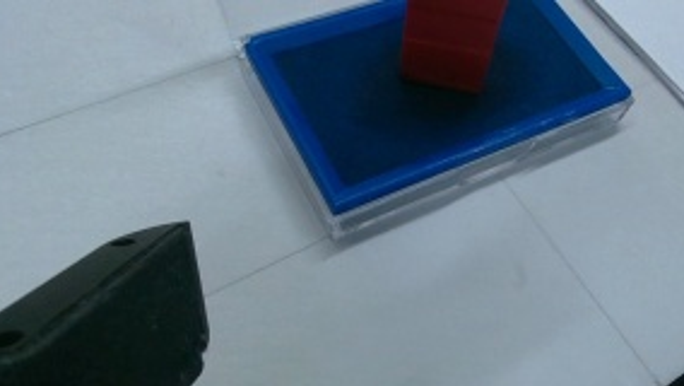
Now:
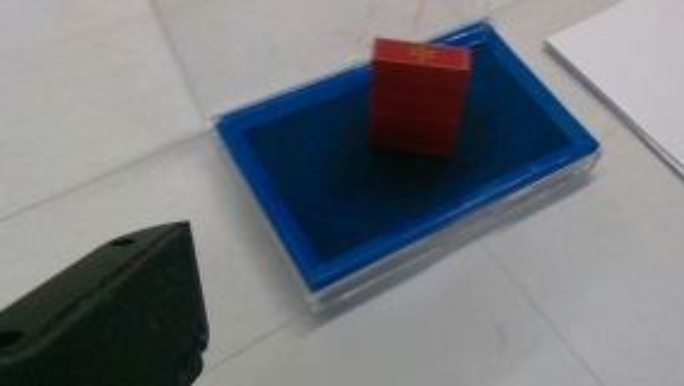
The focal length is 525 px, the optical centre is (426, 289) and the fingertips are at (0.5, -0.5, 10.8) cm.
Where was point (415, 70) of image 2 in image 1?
[451, 5]
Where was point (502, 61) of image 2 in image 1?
[537, 4]
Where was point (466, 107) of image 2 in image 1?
[498, 44]
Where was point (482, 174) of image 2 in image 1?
[511, 113]
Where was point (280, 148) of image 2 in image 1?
[309, 72]
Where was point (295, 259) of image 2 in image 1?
[317, 182]
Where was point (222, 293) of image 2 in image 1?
[243, 212]
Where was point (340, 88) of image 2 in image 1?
[374, 17]
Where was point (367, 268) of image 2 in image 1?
[390, 197]
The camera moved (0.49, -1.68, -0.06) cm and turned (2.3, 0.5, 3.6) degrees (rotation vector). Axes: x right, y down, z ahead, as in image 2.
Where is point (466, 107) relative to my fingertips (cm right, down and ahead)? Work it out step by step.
Same point in image 1: (498, 44)
Lens distortion: small
With the camera's turn undone = (498, 44) rotated by (-2.3, -0.5, -3.6) degrees = (478, 66)
Disparity in y = 66 - 107 = -41 px
Pixels from centre = 66 - 289 = -223 px
Depth = (focal length · move down - pixels from centre · move ahead) / disparity = (525 · (-1.68) - (-223) · (-0.06)) / (-41) = (-882 - 13.38) / (-41) = -895.38 / (-41) = 21.8 cm
Right of the camera = (x - centre x) · depth / focal length = (466 - 426) · 21.8 / 525 = 1.7 cm
Down from the camera = (y - centre y) · depth / focal length = (107 - 289) · 21.8 / 525 = -7.6 cm
Offset = (right, down, depth) - fingertips = (1.7, -7.6, 21.8) - (0.5, -0.5, 10.8) = (1.2, -7.1, 11.0) cm
Between the fingers? no
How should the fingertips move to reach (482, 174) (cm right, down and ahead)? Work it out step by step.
Same point in image 1: (511, 113)
Lens distortion: small
With the camera's turn undone = (511, 113) rotated by (-2.3, -0.5, -3.6) degrees = (495, 132)
Disparity in y = 132 - 174 = -42 px
Pixels from centre = 132 - 289 = -157 px
Depth = (focal length · move down - pixels from centre · move ahead) / disparity = (525 · (-1.68) - (-157) · (-0.06)) / (-42) = (-882 - 9.42) / (-42) = -891.42 / (-42) = 21.2 cm
Right of the camera = (x - centre x) · depth / focal length = (482 - 426) · 21.2 / 525 = 2.3 cm
Down from the camera = (y - centre y) · depth / focal length = (174 - 289) · 21.2 / 525 = -4.6 cm
Offset = (right, down, depth) - fingertips = (2.3, -4.6, 21.2) - (0.5, -0.5, 10.8) = (1.8, -4.1, 10.4) cm
Between the fingers? no
